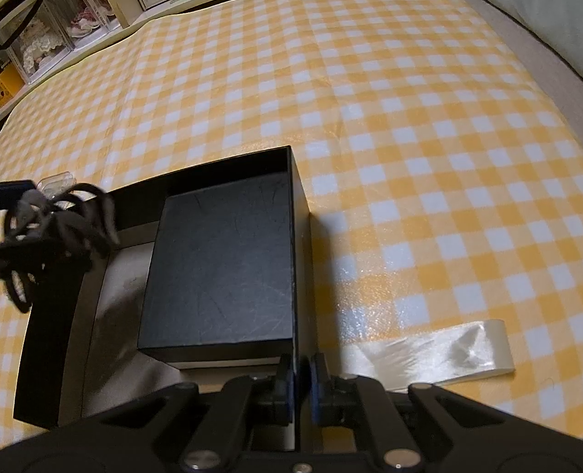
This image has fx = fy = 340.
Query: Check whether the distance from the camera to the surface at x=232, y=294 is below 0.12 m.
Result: No
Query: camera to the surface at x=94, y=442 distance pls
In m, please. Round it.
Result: Somewhere near 0.05 m.
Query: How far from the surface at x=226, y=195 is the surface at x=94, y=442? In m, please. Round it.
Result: 0.18 m
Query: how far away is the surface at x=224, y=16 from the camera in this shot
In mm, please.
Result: Around 486 mm.
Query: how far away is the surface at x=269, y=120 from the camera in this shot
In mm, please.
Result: I'd say 324 mm.
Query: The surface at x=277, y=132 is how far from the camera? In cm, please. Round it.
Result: It's about 31 cm away.
